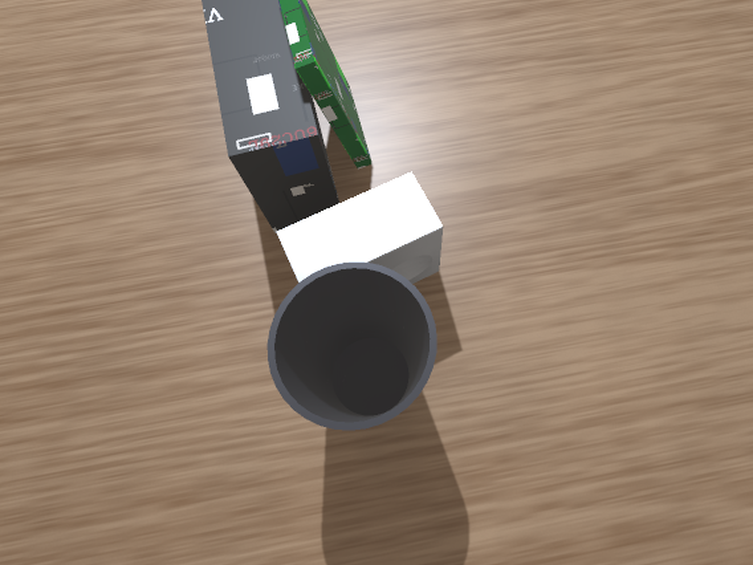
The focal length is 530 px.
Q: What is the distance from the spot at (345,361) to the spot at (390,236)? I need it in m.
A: 0.08
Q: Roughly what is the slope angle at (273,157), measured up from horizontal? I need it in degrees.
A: 90
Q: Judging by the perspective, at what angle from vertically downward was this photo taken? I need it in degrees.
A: 20
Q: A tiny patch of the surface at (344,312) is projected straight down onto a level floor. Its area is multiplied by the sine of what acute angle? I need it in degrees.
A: 7
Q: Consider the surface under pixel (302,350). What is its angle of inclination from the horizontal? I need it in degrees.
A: 83
